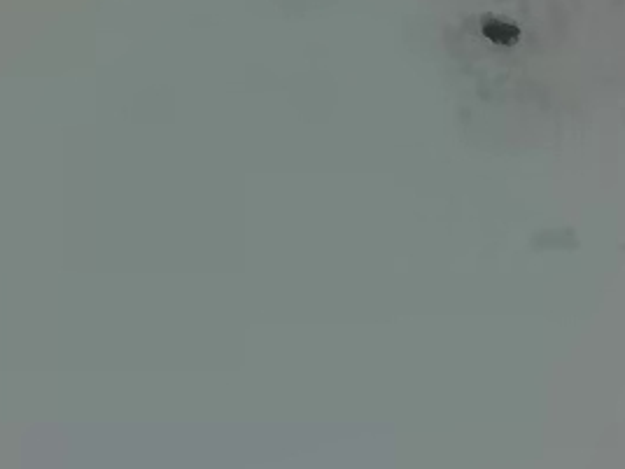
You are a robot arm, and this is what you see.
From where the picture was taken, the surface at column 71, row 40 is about 41.9 centimeters away.
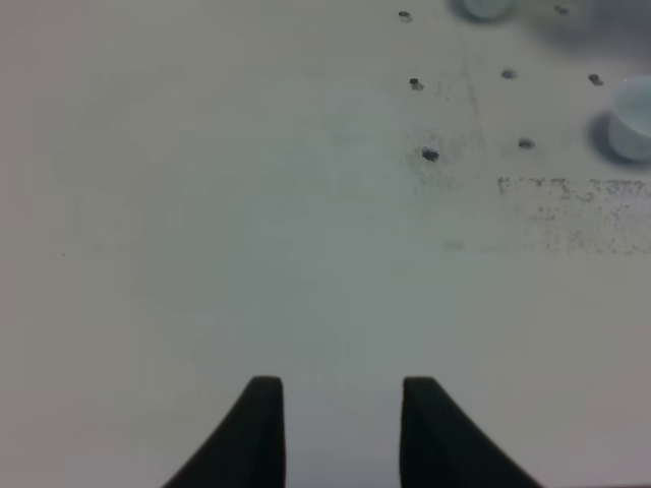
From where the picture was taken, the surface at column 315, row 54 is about 47.6 centimeters away.
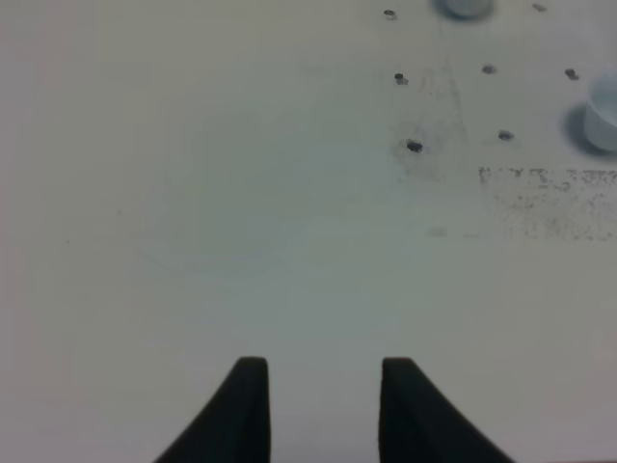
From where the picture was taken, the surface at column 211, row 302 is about 35.7 centimeters away.
